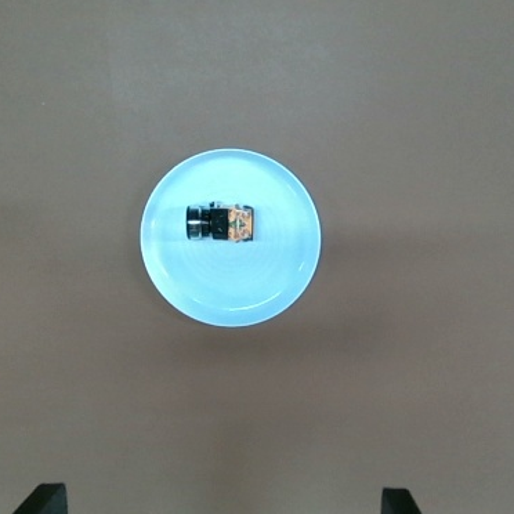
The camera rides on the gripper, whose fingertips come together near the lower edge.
Prompt: how much further does the gripper need to advance to be level with the light blue plate at (225,283)
In cm, please.
Response: 42.3 centimeters

Prompt: What left-right and up-down translation of the end effector aligns it with the light blue plate at (225,283), leaving depth alone, in cm?
Response: Left 2.7 centimeters, up 3.5 centimeters

